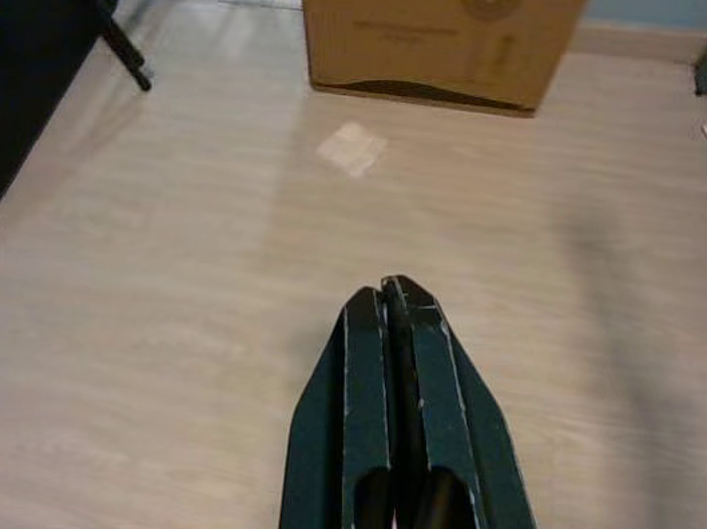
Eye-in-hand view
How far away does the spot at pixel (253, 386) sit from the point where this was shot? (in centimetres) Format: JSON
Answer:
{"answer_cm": 79.4}
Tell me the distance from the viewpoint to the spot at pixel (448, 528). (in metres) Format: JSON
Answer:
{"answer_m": 0.070}
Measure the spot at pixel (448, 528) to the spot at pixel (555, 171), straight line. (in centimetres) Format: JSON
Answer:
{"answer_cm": 93.7}
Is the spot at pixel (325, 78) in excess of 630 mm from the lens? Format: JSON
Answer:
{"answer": true}
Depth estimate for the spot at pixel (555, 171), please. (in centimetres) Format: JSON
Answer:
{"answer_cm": 92.5}
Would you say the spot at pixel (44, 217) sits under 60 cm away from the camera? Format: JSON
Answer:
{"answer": false}
